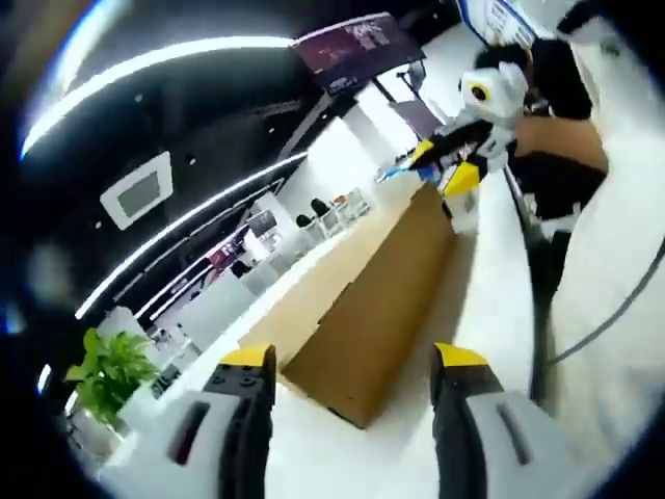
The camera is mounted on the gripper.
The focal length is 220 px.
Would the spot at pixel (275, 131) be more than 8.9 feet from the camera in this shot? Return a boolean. True
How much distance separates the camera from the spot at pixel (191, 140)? 6.4 feet.
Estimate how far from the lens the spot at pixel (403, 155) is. Roughly 14.4 feet from the viewpoint.
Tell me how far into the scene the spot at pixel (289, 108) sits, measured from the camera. 10.3 feet from the camera.
